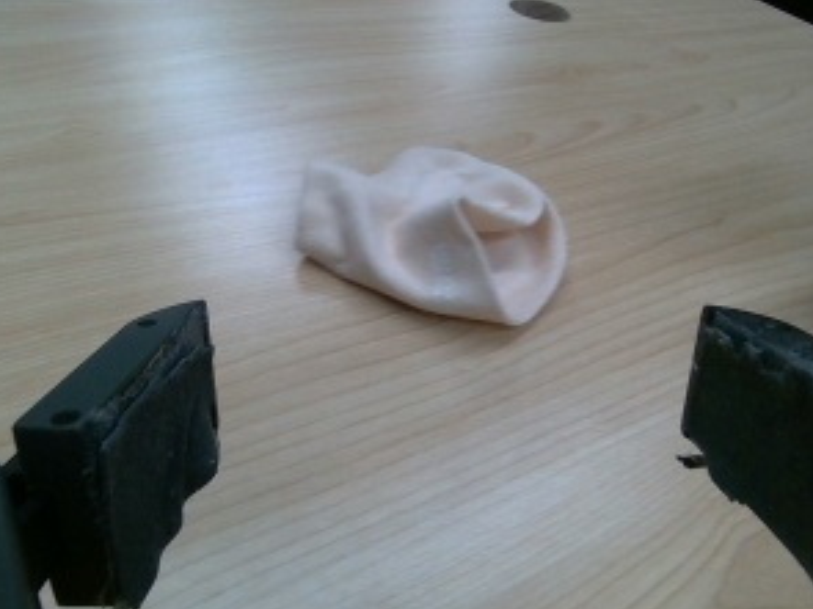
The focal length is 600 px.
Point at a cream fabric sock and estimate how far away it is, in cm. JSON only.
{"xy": [436, 230], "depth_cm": 20.9}
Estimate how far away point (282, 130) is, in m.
0.29
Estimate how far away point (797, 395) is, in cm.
7.5
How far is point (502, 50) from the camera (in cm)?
39.7
